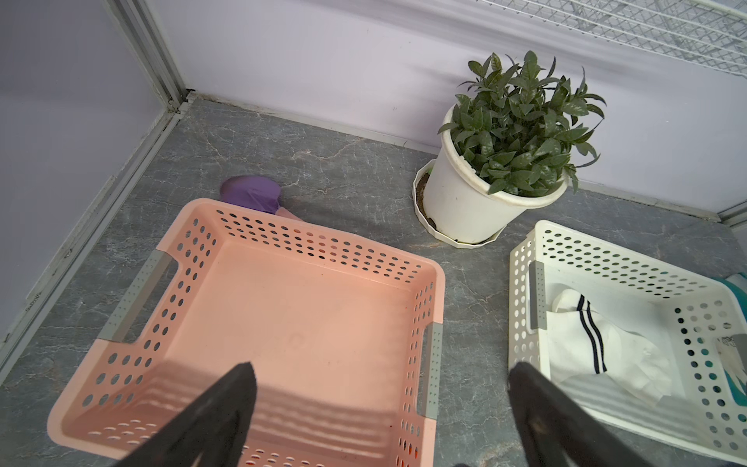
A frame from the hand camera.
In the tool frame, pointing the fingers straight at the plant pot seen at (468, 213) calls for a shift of 12.1 cm right and 5.0 cm down.
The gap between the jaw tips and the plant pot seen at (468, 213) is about 28.9 cm.
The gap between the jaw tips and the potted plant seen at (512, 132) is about 31.3 cm.
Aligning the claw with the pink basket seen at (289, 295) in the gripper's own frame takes 11.3 cm left and 13.6 cm down.
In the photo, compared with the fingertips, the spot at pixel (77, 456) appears lower.
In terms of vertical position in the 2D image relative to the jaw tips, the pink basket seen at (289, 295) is further up.
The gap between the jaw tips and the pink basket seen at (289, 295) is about 27.0 cm.
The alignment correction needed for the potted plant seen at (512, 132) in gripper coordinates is 16.1 cm right and 4.4 cm up.
